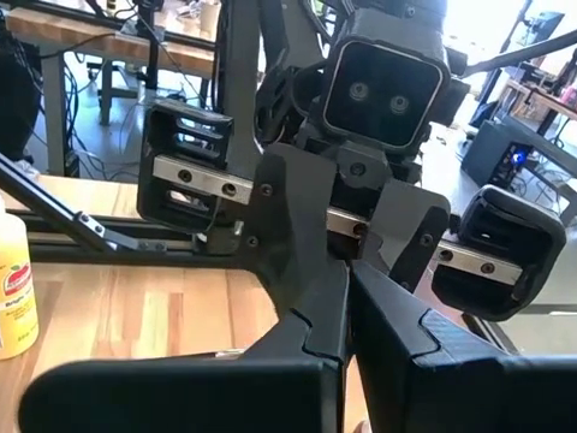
<question>Seen from the camera, which is farther off, the spot at (x=433, y=81) or the spot at (x=156, y=33)?</question>
<answer>The spot at (x=156, y=33).</answer>
<question>Depth of the spot at (x=81, y=122) from the viewer?</question>
<answer>8.0 ft.</answer>
<question>the spot at (x=94, y=149) vs the spot at (x=6, y=114), which is further away</question>
<answer>The spot at (x=94, y=149).</answer>
<question>Tell which is farther away: the spot at (x=189, y=196) or the spot at (x=146, y=253).</question>
<answer>The spot at (x=146, y=253).</answer>
<question>If you stretched a string from the spot at (x=189, y=196) straight to the spot at (x=156, y=33), how long would it be?</question>
<answer>4.6 ft.</answer>
<question>Tell me the distance between the spot at (x=81, y=122) and the spot at (x=146, y=253).</question>
<answer>7.5 ft.</answer>
